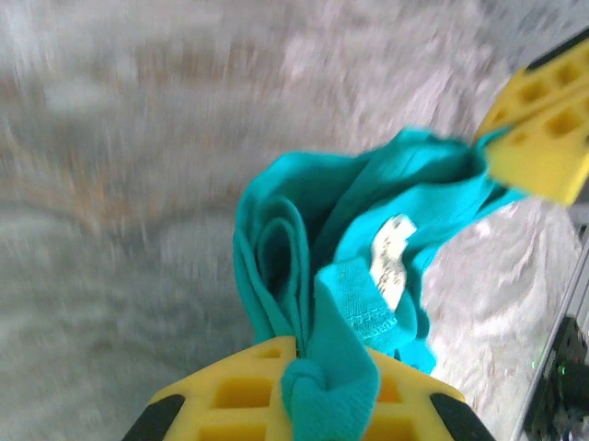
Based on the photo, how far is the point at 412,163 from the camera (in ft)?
0.441

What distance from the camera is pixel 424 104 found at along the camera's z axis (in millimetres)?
394

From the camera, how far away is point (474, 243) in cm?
41.5

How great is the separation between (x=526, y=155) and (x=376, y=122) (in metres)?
0.221

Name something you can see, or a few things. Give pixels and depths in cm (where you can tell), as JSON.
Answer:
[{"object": "t-shirt", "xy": [304, 239]}, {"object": "label", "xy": [391, 257], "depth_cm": 13.8}, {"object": "table", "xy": [120, 230], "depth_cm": 20.9}]

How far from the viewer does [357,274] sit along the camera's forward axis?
111 millimetres

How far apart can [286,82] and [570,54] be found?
0.197 metres

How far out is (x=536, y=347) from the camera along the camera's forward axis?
1.535 feet

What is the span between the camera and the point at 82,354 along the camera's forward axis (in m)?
0.192

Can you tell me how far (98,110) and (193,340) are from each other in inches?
5.90

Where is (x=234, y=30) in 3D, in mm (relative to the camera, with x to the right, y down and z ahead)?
(-49, -143, 269)

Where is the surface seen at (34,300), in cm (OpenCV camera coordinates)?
(-13.6, 4.1, 18.3)

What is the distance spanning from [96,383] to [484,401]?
38.3 cm

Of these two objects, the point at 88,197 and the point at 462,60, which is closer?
the point at 88,197

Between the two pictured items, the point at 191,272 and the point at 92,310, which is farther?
the point at 191,272

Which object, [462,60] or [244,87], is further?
[462,60]

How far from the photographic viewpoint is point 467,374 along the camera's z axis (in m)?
0.377

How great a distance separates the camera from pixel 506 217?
46.4 cm
